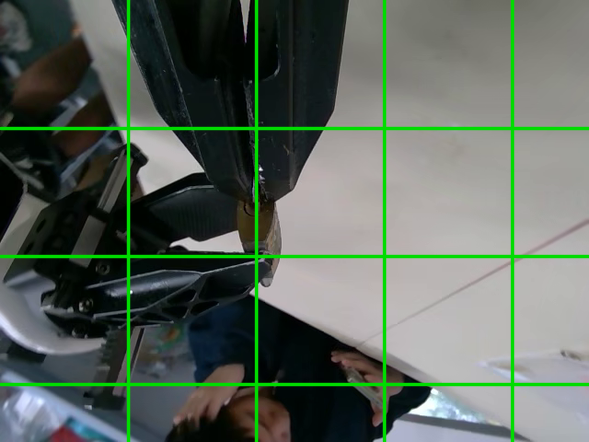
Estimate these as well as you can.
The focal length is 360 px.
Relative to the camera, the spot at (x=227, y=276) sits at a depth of 96 mm.
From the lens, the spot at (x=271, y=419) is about 552 mm away.
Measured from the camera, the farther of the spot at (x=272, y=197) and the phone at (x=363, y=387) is the phone at (x=363, y=387).
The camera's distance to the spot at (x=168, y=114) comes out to 66 mm.
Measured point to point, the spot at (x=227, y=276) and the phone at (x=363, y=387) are 551 mm apart.
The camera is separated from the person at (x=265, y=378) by 616 mm.
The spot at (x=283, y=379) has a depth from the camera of 620 mm.
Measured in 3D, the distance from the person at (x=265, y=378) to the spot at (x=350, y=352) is 153 mm.
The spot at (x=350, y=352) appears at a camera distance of 636 mm.
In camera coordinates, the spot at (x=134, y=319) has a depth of 120 mm.
